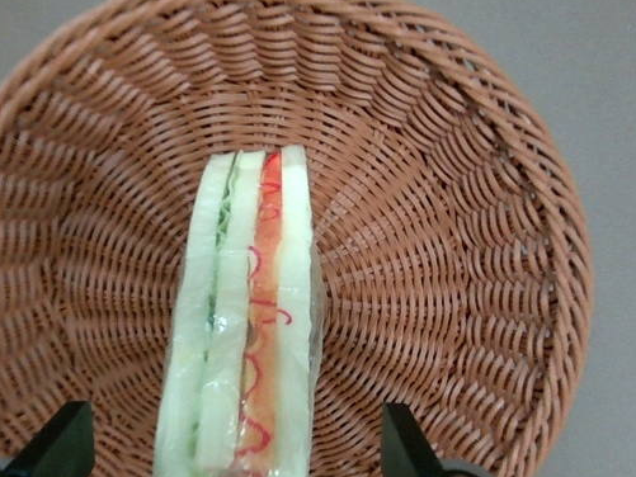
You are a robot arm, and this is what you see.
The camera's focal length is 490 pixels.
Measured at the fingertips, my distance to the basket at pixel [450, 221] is 5.8 in.
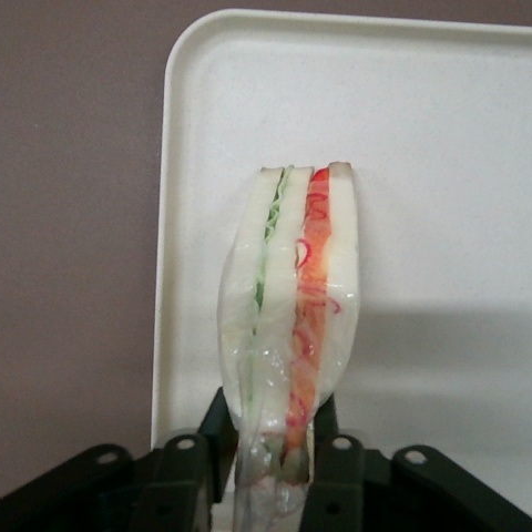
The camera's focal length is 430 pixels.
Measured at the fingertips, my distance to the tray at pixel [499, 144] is 6.6 in.
